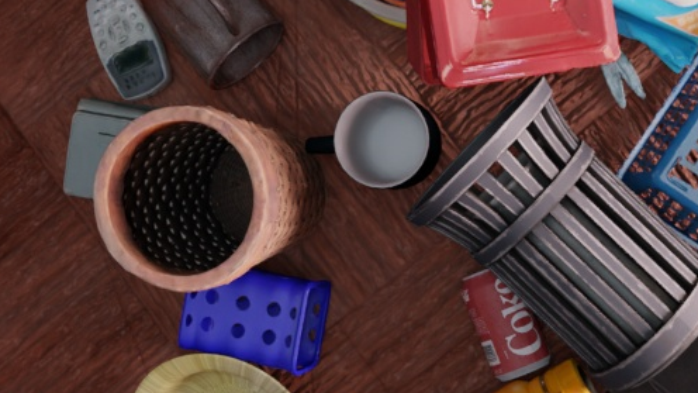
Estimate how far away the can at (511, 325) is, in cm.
114.7
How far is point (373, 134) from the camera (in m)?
1.117
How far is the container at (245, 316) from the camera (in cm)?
117.9
